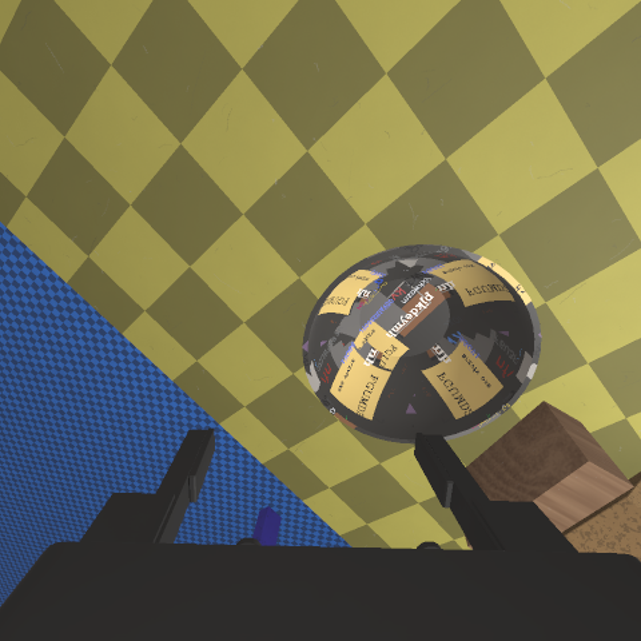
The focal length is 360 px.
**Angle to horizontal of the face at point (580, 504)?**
0°

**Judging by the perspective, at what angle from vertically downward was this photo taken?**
26°

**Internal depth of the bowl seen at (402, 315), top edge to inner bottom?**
5.0 cm

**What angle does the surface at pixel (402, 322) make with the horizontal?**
0°

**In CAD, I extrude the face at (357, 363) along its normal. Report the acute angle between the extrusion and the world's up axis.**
51°

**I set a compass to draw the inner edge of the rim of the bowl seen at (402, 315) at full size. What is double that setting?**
12.0 cm

